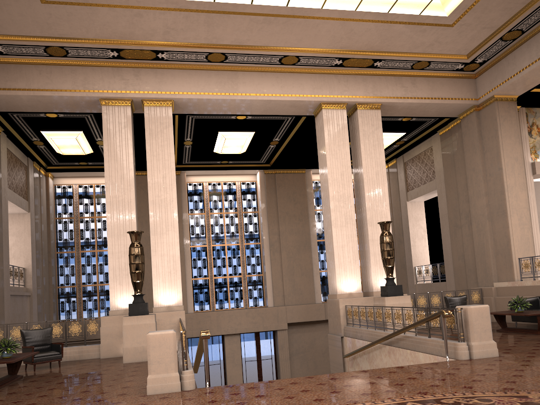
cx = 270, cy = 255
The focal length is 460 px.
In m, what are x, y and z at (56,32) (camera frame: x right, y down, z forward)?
(-4.73, -4.95, 10.30)

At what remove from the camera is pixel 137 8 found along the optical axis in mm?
9667

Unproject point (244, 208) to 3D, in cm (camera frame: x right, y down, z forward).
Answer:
(-106, -202, 1963)

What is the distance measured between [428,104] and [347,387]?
10.4 m

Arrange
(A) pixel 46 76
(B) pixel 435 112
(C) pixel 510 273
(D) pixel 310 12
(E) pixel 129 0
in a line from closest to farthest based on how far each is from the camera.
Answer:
(E) pixel 129 0
(D) pixel 310 12
(A) pixel 46 76
(C) pixel 510 273
(B) pixel 435 112

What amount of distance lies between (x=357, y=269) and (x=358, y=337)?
2189 millimetres

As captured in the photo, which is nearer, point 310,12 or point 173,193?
point 310,12

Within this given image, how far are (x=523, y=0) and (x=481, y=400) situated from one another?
972cm

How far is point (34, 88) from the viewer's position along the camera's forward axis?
36.5ft

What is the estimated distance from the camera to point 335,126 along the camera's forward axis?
12.8 meters

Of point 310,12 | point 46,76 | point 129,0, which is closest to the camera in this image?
point 129,0

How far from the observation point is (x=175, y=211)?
11.7 meters

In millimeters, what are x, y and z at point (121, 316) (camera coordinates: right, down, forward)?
(-3513, 1435, 10955)

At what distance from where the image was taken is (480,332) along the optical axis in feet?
23.8

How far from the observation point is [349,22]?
10.7m

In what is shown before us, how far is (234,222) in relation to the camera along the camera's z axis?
63.9 feet

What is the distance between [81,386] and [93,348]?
3919 mm

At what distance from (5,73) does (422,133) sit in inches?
507

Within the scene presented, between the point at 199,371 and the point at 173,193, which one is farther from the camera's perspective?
the point at 199,371

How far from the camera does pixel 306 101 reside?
497 inches

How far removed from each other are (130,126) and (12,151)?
500 centimetres

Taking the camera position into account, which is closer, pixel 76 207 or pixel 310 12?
pixel 310 12

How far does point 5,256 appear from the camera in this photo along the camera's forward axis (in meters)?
12.9
